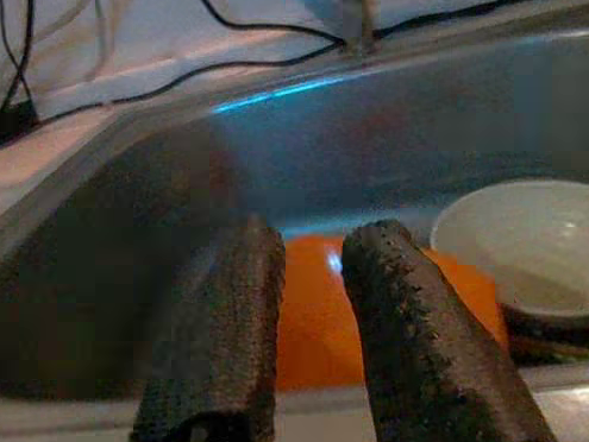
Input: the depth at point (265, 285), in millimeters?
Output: 77 millimeters
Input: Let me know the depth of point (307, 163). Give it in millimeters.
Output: 474 millimeters
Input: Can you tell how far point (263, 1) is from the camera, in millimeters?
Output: 487 millimeters
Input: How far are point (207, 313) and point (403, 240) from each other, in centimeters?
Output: 4.1 centimeters
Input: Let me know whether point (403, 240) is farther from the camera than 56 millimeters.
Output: yes
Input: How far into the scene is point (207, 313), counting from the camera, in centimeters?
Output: 7.0 centimeters
